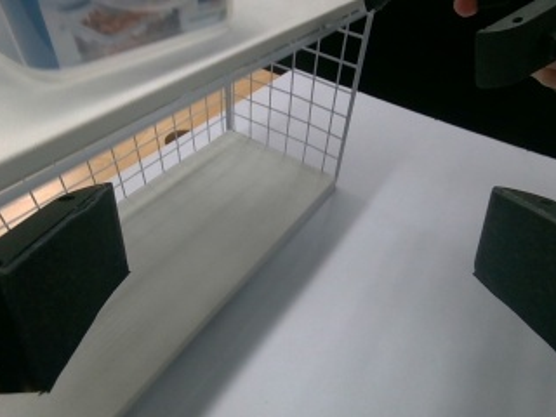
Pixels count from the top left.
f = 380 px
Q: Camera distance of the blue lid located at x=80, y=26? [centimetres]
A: Approximately 14.5 cm
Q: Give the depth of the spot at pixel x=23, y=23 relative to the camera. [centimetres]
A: Approximately 13.6 cm
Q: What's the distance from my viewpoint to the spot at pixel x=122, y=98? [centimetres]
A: Approximately 14.7 cm
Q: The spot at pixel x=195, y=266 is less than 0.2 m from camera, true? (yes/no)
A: No
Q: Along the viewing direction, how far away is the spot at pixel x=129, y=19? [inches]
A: Approximately 6.3 in
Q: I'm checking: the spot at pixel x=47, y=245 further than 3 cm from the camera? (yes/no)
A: Yes
